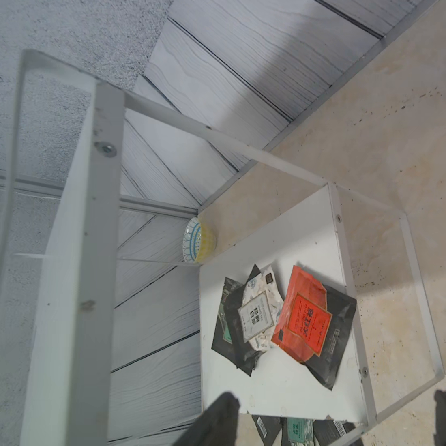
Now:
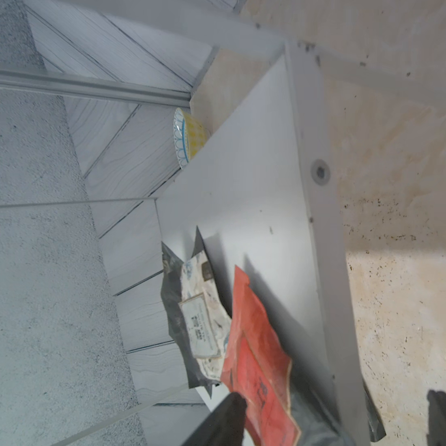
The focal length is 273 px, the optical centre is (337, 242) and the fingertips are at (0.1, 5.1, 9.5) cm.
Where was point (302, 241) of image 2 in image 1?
[333, 242]
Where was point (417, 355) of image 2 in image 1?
[382, 364]
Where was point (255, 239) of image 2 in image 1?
[305, 251]
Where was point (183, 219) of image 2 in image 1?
[238, 266]
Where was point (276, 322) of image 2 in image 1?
[319, 278]
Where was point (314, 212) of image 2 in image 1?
[338, 229]
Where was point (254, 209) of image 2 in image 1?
[306, 238]
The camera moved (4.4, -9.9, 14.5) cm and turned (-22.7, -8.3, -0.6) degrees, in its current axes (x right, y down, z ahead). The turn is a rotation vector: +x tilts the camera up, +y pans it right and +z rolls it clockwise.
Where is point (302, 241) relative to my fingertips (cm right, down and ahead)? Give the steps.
Match in image 1: (333, 242)
Lens distortion: small
Corrected for the turn = (333, 242) rotated by (22.7, 8.3, 0.6) degrees = (375, 127)
Disparity in y = 127 - 241 = -114 px
Pixels from centre = 127 - 242 = -115 px
Depth = (focal length * move down - pixels from centre * move ahead) / disparity = (273 * (-9.9) - (-115) * 14.5) / (-114) = (-2702.7 - (-1667.5)) / (-114) = -1035.2 / (-114) = 9.1 cm
Right of the camera = (x - centre x) * depth / focal length = (302 - 337) * 9.1 / 273 = -1.2 cm
Down from the camera = (y - centre y) * depth / focal length = (241 - 242) * 9.1 / 273 = 0.0 cm
From the fingertips = (right, down, depth) - fingertips = (-1.2, 0.0, 9.1) - (0.1, 5.1, 9.5) = (-1.3, -5.1, -0.4) cm
Would the fingertips close on that exact spot? no
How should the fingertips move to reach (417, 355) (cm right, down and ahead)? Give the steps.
Match in image 1: (382, 364)
Lens distortion: small
Corrected for the turn = (382, 364) rotated by (22.7, 8.3, 0.6) degrees = (418, 251)
Disparity in y = 251 - 355 = -104 px
Pixels from centre = 251 - 242 = 9 px
Depth = (focal length * move down - pixels from centre * move ahead) / disparity = (273 * (-9.9) - 9 * 14.5) / (-104) = (-2702.7 - 130.5) / (-104) = -2833.2 / (-104) = 27.2 cm
Right of the camera ~ 7.9 cm
Down from the camera ~ 10.5 cm
From the fingertips = (right, down, depth) - fingertips = (7.9, 10.5, 27.2) - (0.1, 5.1, 9.5) = (7.8, 5.4, 17.7) cm
Would the fingertips close on that exact spot? no
